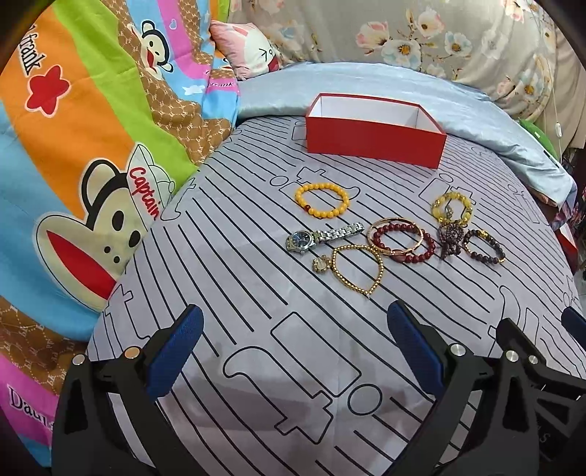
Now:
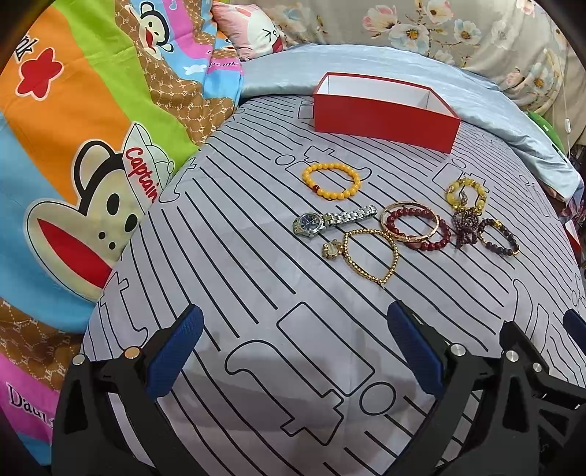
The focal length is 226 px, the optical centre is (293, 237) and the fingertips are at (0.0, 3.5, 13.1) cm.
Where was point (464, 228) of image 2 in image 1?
[448, 240]
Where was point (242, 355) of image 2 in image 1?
[239, 360]
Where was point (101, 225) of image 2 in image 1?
[106, 239]
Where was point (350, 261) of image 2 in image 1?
[338, 275]
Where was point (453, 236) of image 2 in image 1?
[438, 248]
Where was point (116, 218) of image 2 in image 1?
[120, 233]
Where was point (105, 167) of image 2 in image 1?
[111, 185]
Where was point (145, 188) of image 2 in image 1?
[148, 206]
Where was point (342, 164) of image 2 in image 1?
[333, 184]
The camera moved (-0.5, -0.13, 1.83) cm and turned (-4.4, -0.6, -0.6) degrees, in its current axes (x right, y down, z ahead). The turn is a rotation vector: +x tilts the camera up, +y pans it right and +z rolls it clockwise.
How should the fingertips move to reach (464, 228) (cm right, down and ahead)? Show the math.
In image 1: (448, 240)
Lens distortion: too large to triangulate
Depth: about 18.8 cm
Right of the camera: about 18.0 cm
Down from the camera: about -0.9 cm
Offset = (right, down, depth) - fingertips = (18.0, -0.9, 18.8) - (0.0, 3.5, 13.1) = (18.0, -4.4, 5.7) cm
Between the fingers? no
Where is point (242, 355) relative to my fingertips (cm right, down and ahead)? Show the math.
In image 1: (239, 360)
Lens distortion: too large to triangulate
Depth: about 14.6 cm
Right of the camera: about -3.7 cm
Down from the camera: about 8.6 cm
Offset = (right, down, depth) - fingertips = (-3.7, 8.6, 14.6) - (0.0, 3.5, 13.1) = (-3.7, 5.1, 1.5) cm
Between the fingers? no
